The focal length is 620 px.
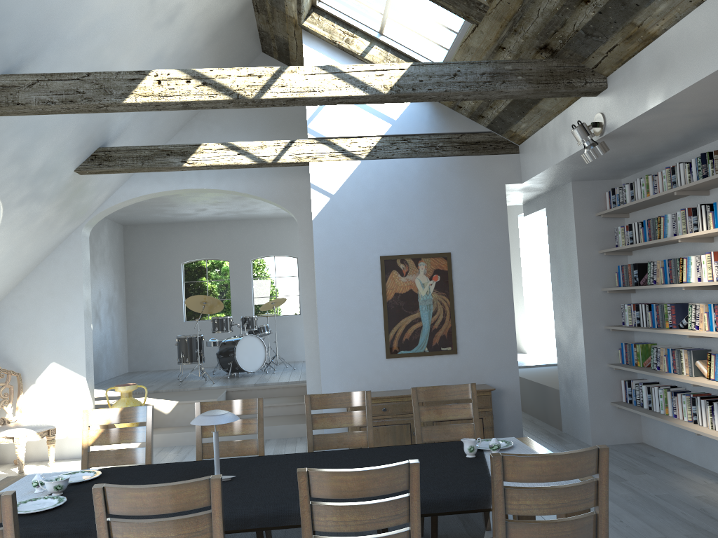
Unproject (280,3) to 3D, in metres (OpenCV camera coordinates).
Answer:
(-0.78, -2.62, 6.15)

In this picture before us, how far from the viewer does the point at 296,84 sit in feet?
14.5

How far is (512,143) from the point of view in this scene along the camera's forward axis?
21.6 feet

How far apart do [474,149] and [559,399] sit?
306 centimetres

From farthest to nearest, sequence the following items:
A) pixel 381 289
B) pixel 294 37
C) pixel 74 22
pixel 294 37, pixel 381 289, pixel 74 22

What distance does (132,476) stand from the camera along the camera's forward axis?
341 cm

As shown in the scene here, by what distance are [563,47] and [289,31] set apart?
128 inches

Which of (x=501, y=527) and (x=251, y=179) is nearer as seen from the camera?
(x=501, y=527)

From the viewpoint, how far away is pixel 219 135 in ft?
24.9

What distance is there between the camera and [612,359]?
6.49 m

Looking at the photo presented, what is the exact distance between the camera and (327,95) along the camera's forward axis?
4.43 m

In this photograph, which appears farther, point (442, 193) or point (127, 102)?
point (442, 193)

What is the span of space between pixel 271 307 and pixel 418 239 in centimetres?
522

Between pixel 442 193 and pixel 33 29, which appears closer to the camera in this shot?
pixel 33 29

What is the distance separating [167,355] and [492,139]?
8456 millimetres

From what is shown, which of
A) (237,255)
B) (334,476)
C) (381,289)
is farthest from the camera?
(237,255)

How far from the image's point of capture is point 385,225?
6.40 m

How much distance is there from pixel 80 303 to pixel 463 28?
17.3 ft

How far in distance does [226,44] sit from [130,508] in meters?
5.58

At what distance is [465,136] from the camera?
6.53m

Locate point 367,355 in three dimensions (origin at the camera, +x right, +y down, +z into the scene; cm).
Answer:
(9, 88, 631)

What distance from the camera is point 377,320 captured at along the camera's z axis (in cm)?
633

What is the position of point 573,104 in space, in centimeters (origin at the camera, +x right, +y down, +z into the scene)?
(179, -138, 520)
